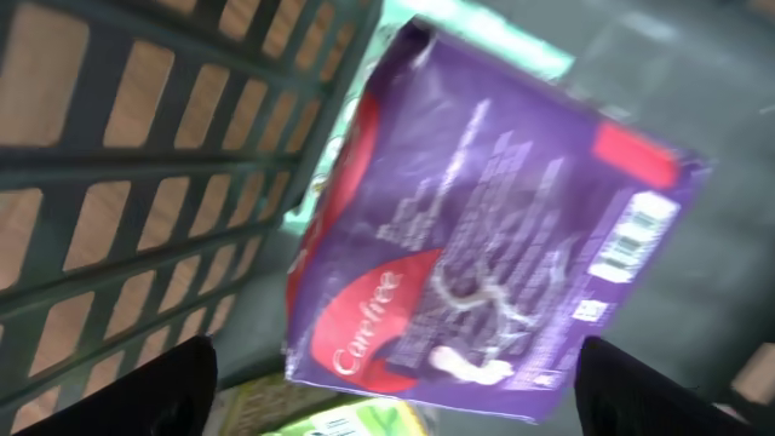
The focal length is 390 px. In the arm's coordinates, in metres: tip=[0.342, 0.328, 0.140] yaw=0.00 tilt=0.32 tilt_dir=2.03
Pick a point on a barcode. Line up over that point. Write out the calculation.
Barcode: at (644, 222)
Spot straight below the gripper: (401, 304)
Offset right in the image ≈ 0.080 m
Offset up in the image ≈ 0.027 m
Image right, in the arm's axes = (cos(yaw), sin(yaw)) = (cos(0.00), sin(0.00)) = (1.000, 0.000)
Image up, in the arm's axes = (-sin(yaw), cos(yaw)) = (0.000, 1.000)
Move = offset right × image right + offset up × image up = 0.080 × (1.000, 0.000) + 0.027 × (0.000, 1.000) = (0.080, 0.027) m
Goal = tip + move = (0.342, 0.328) + (0.080, 0.027) = (0.422, 0.355) m
Length of the move = √(0.080² + 0.027²) = 0.084 m
Lined up already (within 0.02 m)? 0.084 ≥ 0.02, so no
